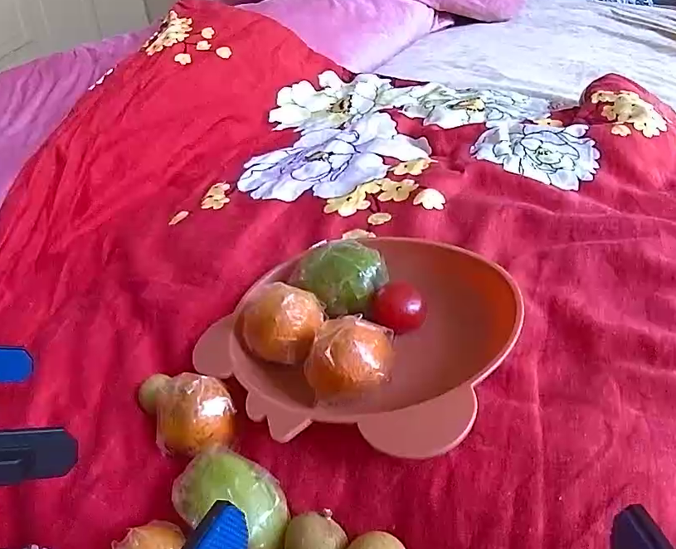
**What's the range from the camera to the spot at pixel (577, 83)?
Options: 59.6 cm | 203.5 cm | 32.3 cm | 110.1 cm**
59.6 cm

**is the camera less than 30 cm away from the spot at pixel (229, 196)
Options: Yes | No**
No

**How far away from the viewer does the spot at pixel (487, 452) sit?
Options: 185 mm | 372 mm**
185 mm

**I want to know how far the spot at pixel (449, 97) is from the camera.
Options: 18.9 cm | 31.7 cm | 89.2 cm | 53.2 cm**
53.2 cm

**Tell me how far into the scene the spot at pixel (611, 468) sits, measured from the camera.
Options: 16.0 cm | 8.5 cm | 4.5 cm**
16.0 cm

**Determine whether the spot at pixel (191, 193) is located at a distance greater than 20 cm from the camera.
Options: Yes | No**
Yes

